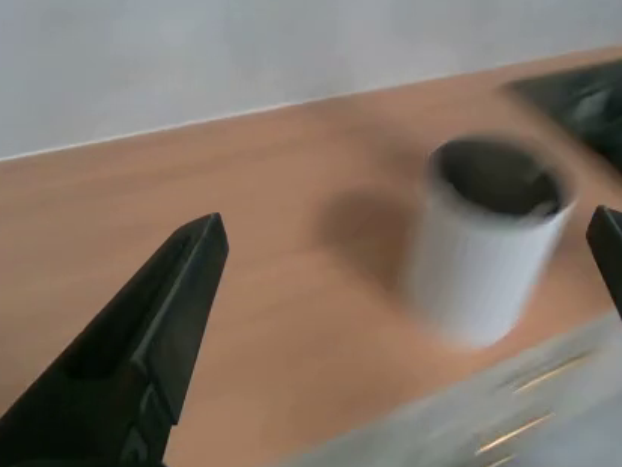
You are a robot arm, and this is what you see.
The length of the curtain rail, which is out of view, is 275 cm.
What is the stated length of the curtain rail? 275 cm
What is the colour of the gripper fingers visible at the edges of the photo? Black
Depth reading at the spot at pixel [419, 396], in inches? 20.0 inches
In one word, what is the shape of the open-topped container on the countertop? Cylindrical
Length of the straight line joining the spot at pixel [297, 208] and the holder seen at [485, 235], in inches? 13.5 inches
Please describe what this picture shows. The picture shows a blurry view, between two gripper fingers, of a white cup-like container standing on a brown wooden countertop above grey drawers with gold-coloured handles.
Between the spot at pixel [297, 208] and the spot at pixel [530, 466], which is at greater depth? the spot at pixel [530, 466]
What's the depth of the holder seen at [485, 235] in this frame, in inches? 16.5 inches
